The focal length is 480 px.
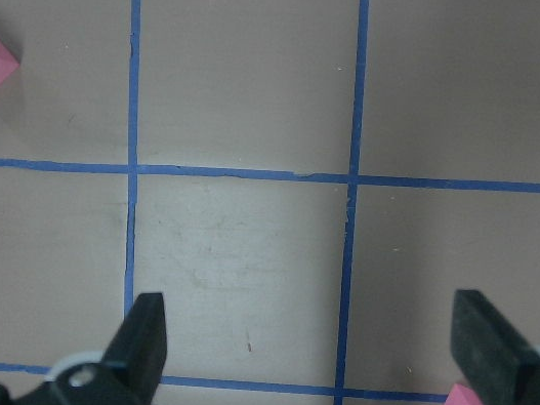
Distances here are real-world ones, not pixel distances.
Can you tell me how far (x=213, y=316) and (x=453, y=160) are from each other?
0.309 meters

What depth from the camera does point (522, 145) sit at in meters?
0.496

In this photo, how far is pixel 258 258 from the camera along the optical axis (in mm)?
527

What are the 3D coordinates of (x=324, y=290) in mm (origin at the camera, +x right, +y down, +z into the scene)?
(59, 96, 527)

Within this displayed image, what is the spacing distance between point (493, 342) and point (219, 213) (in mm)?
421

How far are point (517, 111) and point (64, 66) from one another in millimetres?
483

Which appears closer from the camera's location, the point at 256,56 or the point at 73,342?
the point at 256,56

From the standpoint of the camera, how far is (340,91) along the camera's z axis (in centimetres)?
50.0

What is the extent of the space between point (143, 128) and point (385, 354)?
1.184ft

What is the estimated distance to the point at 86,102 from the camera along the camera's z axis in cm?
51.6

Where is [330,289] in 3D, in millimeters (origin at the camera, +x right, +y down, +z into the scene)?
(66, 95, 527)

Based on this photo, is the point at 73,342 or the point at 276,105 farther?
the point at 73,342

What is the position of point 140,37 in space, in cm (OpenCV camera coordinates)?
(-13.7, -17.5, 50.4)

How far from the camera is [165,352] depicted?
0.147 metres

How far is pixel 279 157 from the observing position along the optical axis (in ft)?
1.680

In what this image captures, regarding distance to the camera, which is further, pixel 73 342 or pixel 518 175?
pixel 73 342

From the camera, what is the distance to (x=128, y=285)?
0.538 metres

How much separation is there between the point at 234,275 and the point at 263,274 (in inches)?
1.29

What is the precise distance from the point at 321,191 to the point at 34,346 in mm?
370

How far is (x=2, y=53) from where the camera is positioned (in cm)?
49.8

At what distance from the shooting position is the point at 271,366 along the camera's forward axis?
0.541 metres
